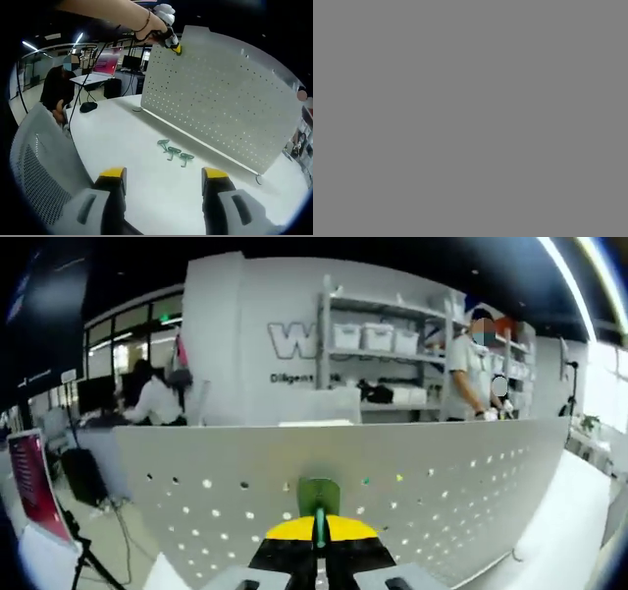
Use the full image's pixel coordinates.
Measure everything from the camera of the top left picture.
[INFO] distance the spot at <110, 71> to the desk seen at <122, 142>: 58.8 centimeters
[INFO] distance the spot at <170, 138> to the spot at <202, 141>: 13.7 centimeters
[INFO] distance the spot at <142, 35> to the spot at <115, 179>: 28.4 centimeters
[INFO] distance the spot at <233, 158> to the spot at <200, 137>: 17.2 centimeters
